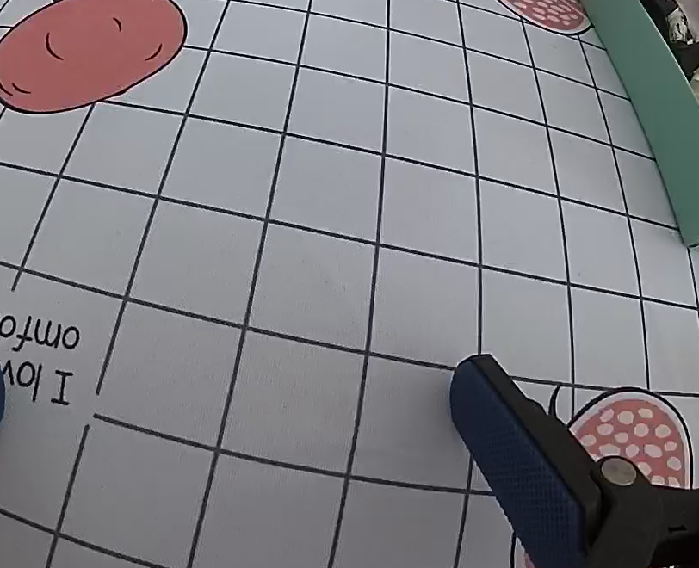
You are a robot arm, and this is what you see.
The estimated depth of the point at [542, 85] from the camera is 17.8 cm.
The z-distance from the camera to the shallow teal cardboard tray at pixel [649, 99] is 17.4 cm.
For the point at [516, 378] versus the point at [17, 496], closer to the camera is the point at [17, 496].
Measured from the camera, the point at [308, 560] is 10.3 cm away.
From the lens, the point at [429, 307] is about 13.3 cm away.
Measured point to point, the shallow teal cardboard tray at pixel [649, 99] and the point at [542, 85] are 4.7 cm apart.
